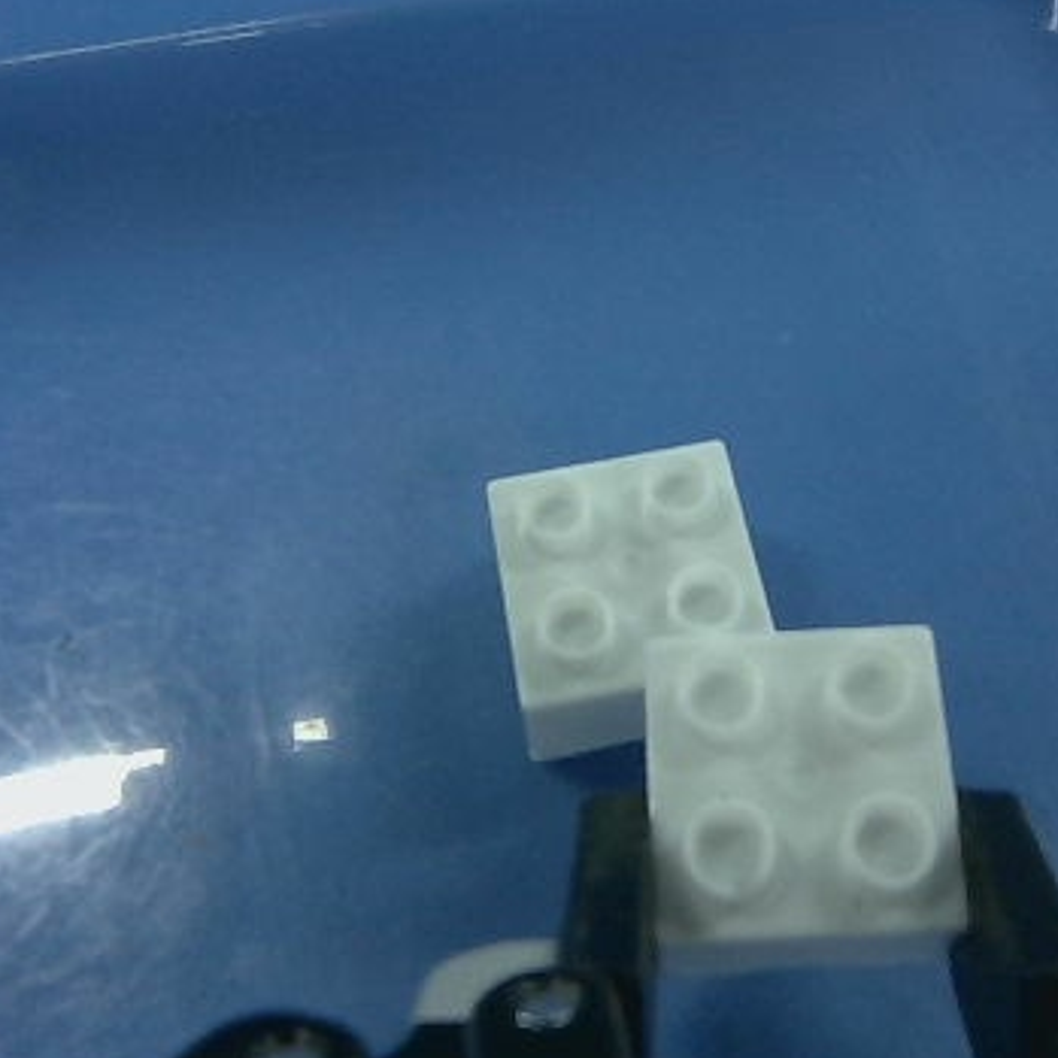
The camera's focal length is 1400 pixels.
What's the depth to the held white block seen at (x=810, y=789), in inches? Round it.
6 in
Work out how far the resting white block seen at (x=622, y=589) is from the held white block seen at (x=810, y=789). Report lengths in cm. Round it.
4 cm
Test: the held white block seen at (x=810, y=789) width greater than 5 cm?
Nope
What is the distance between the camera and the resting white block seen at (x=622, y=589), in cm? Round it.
17 cm
